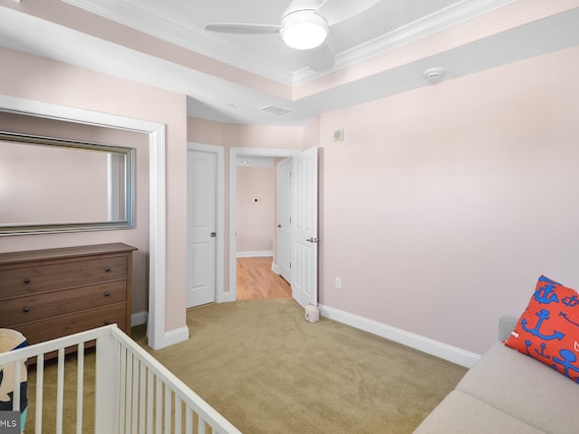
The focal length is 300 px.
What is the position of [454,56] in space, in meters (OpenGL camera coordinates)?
(1.15, 1.13, -2.15)

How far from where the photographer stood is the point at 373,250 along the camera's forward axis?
308 cm

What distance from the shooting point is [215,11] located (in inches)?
77.2

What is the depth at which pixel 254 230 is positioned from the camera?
7.20 m

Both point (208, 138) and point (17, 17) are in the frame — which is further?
point (208, 138)

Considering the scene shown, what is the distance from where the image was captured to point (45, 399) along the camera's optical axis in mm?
1896

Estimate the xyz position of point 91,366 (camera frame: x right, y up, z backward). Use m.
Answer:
(-1.58, -1.19, -2.29)

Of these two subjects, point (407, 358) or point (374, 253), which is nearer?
point (407, 358)

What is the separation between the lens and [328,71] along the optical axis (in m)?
2.70

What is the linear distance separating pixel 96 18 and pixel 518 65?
9.51ft

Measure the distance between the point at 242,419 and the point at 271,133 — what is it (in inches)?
127

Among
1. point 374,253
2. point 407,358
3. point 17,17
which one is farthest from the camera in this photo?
point 374,253

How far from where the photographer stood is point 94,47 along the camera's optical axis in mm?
1910

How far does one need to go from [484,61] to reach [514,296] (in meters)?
1.73

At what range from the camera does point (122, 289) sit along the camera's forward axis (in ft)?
8.56

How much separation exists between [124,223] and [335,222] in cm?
228

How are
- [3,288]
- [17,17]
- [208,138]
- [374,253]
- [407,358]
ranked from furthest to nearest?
[208,138] → [374,253] → [407,358] → [3,288] → [17,17]

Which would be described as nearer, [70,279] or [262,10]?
[262,10]

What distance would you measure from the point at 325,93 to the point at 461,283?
204cm

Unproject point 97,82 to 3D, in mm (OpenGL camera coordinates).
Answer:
(-1501, 1046, -2251)

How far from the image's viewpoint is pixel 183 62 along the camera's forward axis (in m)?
2.21

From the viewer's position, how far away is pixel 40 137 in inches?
98.2

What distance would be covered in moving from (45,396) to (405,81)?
3.58 m
